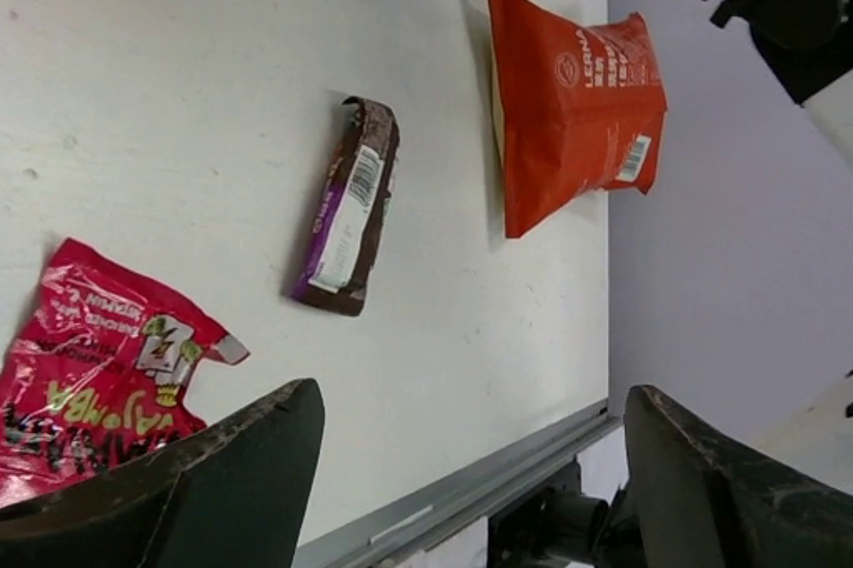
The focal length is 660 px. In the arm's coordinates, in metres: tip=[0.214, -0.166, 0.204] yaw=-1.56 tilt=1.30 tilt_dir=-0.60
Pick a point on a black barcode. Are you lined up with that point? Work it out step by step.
Black barcode: at (364, 179)
Spot straight below the gripper: (19, 375)
Gap right in the picture: about 0.161 m
Gap up in the picture: about 0.103 m
Picture right, in the arm's axes = (cos(yaw), sin(yaw)) = (cos(-1.56), sin(-1.56)) = (0.011, -1.000)
Picture up, in the arm's axes = (-sin(yaw), cos(yaw)) = (1.000, 0.011)
Move = gap right * picture right + gap up * picture up = 0.161 * (0.011, -1.000) + 0.103 * (1.000, 0.011) = (0.105, -0.160) m
Goal = tip + move = (0.214, -0.166) + (0.105, -0.160) = (0.319, -0.326) m
Distance to move = sqrt(0.105^2 + (-0.160)^2) = 0.191 m
Lined up (within 0.02 m)? 0.191 >= 0.02, so no
